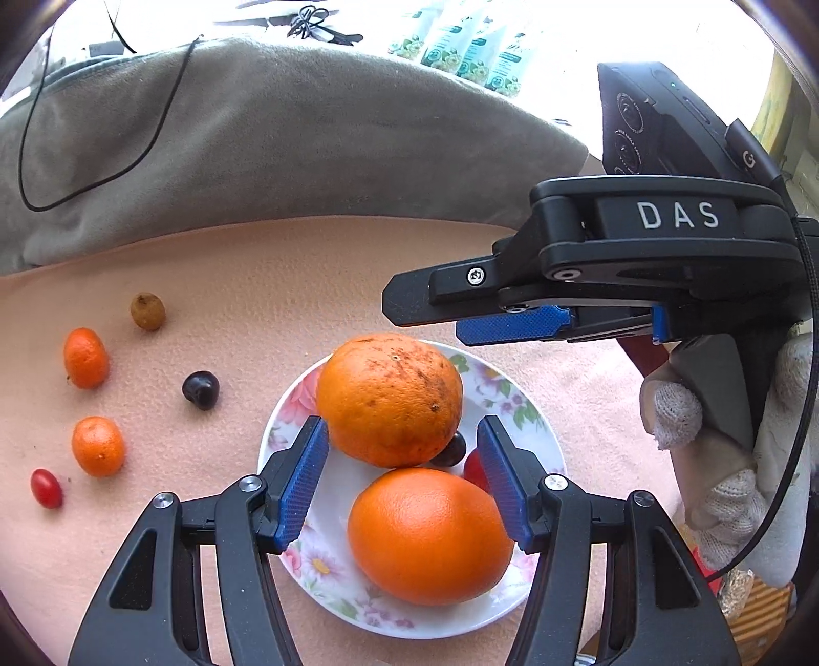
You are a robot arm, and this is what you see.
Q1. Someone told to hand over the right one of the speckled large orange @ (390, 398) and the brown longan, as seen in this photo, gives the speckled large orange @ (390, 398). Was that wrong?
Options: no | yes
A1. no

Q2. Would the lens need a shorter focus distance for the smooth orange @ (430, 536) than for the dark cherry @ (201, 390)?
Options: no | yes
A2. yes

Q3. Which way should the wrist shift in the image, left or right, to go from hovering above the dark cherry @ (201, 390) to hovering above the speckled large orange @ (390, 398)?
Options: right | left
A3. right

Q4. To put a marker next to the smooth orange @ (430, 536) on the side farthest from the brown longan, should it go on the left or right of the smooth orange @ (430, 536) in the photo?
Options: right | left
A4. right

